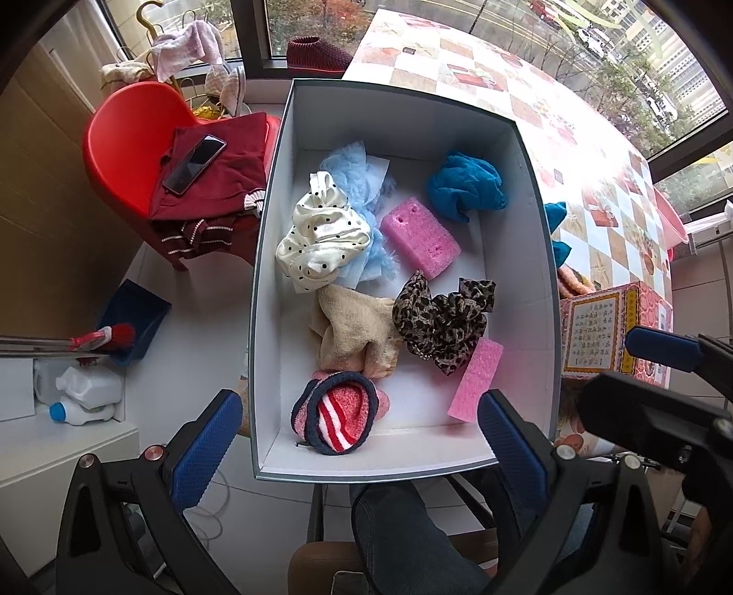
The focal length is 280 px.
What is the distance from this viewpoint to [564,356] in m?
0.20

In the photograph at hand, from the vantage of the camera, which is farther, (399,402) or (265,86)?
(265,86)

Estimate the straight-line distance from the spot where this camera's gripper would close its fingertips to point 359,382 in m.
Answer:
0.06

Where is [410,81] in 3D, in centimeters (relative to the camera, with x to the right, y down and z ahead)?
(7.2, -32.5, 29.1)

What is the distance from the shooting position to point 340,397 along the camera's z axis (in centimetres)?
18.5

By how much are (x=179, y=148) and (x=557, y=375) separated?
2.521 ft

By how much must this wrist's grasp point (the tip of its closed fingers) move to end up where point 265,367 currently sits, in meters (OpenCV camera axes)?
(-0.059, 0.000, 0.039)

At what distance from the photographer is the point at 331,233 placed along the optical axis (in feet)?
0.55

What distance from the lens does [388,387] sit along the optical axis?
0.24m

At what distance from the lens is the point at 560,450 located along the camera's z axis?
0.06m

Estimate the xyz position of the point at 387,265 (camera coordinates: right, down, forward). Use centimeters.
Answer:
(2.3, -3.8, 22.5)

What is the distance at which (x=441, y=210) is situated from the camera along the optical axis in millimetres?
248

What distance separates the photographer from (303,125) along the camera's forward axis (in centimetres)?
22.0

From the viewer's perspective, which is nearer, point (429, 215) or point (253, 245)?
point (429, 215)

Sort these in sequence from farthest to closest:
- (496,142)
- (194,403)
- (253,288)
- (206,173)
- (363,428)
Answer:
(194,403) > (206,173) > (496,142) > (363,428) > (253,288)

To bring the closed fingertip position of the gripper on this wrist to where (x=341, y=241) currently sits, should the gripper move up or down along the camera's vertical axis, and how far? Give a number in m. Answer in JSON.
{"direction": "up", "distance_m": 0.079}

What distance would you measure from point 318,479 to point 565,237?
388 millimetres

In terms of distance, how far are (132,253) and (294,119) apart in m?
0.89

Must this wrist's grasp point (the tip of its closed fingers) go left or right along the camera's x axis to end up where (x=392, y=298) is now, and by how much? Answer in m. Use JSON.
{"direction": "right", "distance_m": 0.029}

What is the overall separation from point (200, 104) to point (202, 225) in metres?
0.70

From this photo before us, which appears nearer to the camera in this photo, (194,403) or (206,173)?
(206,173)

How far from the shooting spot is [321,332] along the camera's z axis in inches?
8.38

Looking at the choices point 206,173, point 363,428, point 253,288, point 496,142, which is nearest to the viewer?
point 253,288

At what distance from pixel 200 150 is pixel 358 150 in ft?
1.64

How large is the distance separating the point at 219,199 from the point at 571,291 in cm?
59.1

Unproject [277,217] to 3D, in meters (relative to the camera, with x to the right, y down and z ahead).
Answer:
(-0.058, -0.067, 0.185)

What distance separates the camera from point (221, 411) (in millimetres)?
89
